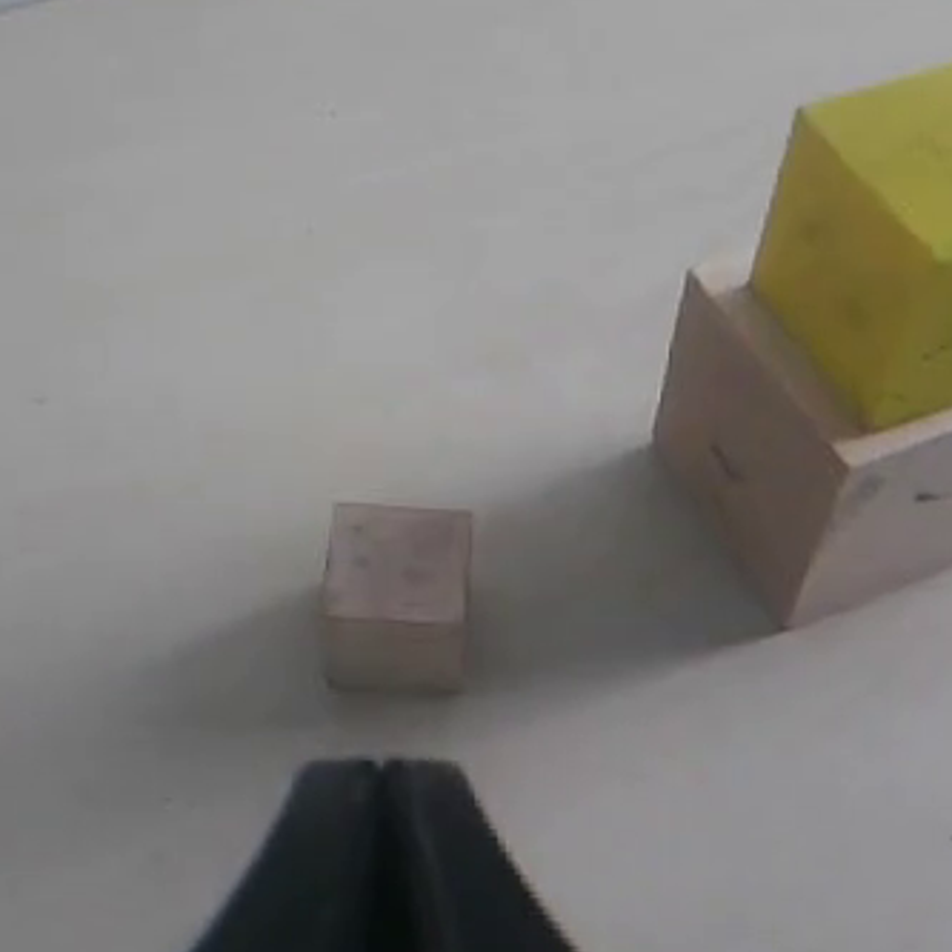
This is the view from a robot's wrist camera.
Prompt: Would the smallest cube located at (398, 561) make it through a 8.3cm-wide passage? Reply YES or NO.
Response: YES.

